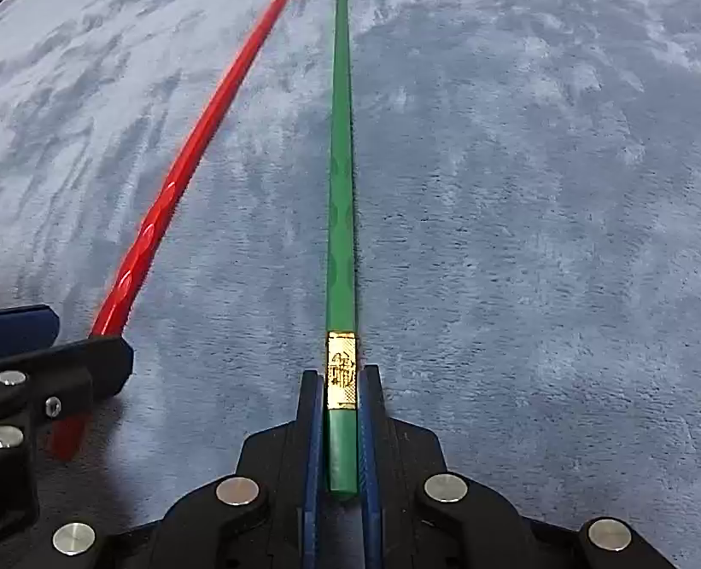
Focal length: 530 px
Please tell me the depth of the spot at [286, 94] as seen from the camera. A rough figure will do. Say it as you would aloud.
Twenty centimetres
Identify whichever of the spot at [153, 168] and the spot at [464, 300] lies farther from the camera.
The spot at [153, 168]
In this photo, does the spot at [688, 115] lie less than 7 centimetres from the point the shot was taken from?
No
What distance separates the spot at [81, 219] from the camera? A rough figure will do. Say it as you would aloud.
Eighteen centimetres
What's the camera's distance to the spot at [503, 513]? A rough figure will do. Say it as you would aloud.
Seven centimetres
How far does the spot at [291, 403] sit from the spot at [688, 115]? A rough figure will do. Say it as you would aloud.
Seventeen centimetres
